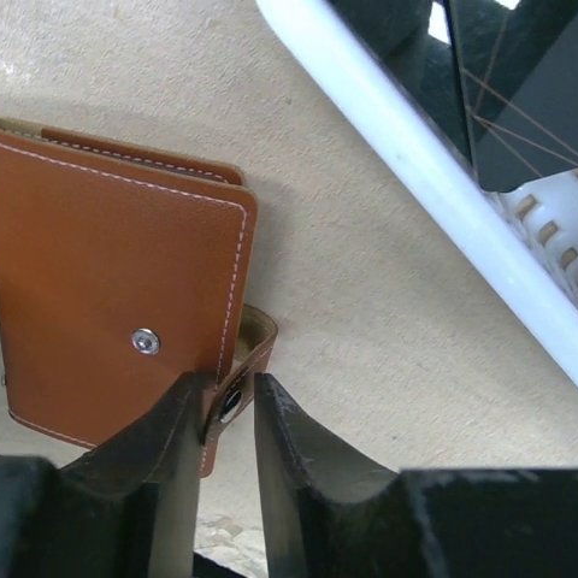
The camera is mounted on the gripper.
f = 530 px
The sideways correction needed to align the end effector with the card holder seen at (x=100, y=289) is 3.7 centimeters left.
